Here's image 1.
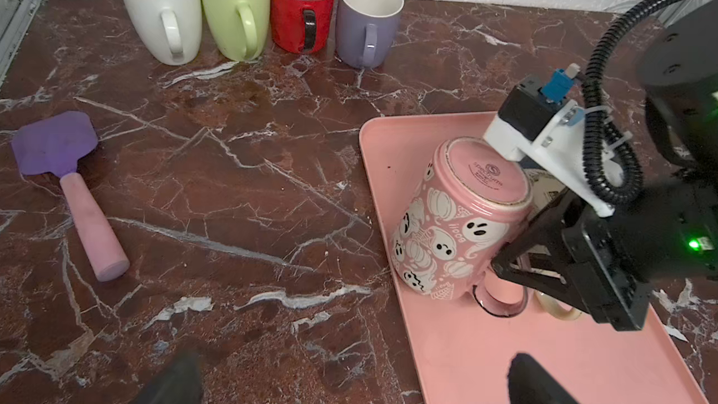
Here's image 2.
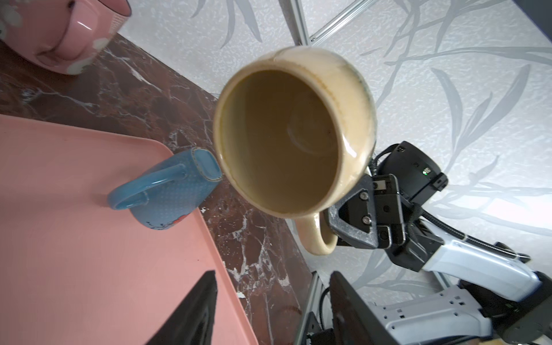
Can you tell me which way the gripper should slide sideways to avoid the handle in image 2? right
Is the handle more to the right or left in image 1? left
